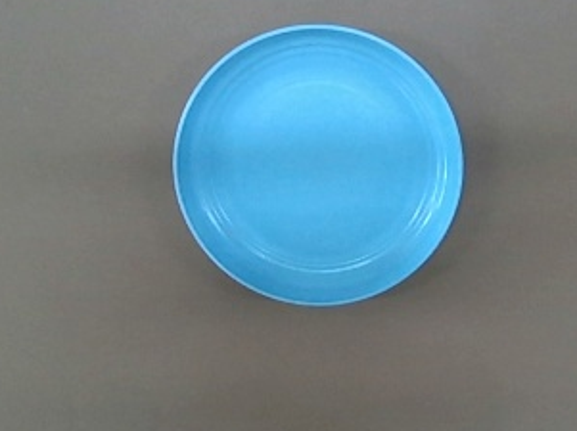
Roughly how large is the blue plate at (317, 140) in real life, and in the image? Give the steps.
Real span ≈ 19.4 cm
Edges: (175, 165), (461, 165)
Span in the image = 461 − 175 = 286 px
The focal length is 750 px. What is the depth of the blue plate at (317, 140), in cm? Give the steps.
Depth = focal length × real span / span in the image = 750 × 19.4 / 286 = 50.9 cm
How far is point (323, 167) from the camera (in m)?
0.524
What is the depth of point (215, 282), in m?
0.554
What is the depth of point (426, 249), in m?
0.519
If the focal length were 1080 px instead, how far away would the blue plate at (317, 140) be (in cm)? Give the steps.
Depth = focal length × real span / span in the image = 1080 × 19.4 / 286 = 73.3 cm
